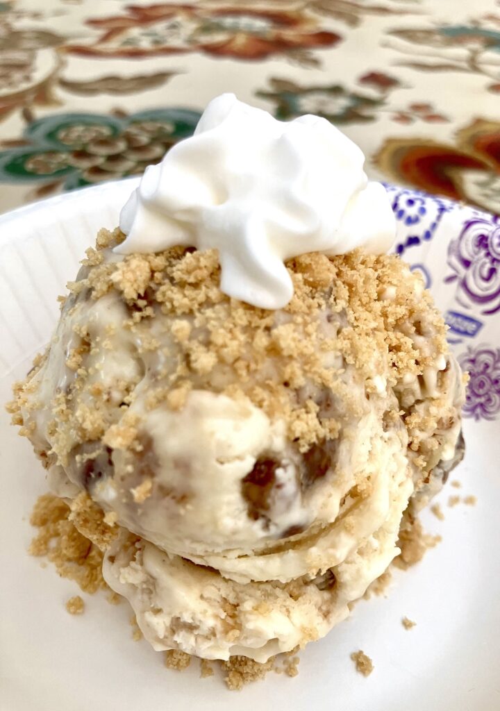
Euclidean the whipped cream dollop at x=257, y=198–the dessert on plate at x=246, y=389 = 1.3 inches
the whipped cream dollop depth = 6.1 inches
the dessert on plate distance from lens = 5.9 inches
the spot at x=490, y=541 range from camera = 7.8 inches
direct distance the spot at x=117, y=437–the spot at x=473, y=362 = 4.6 inches
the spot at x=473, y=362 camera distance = 9.1 inches
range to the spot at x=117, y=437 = 5.9 inches
